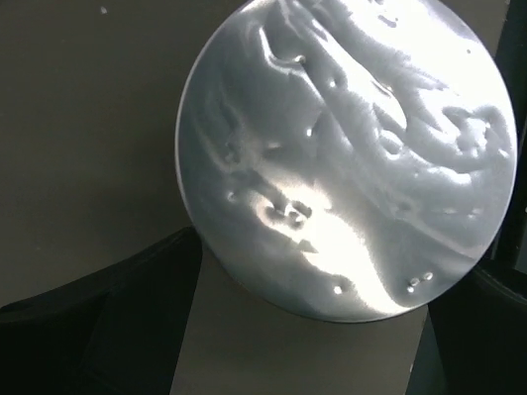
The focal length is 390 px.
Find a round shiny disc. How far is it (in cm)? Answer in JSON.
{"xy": [347, 131], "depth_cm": 8.4}
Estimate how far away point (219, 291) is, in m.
0.182
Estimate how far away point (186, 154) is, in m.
0.089
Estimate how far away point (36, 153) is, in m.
0.171
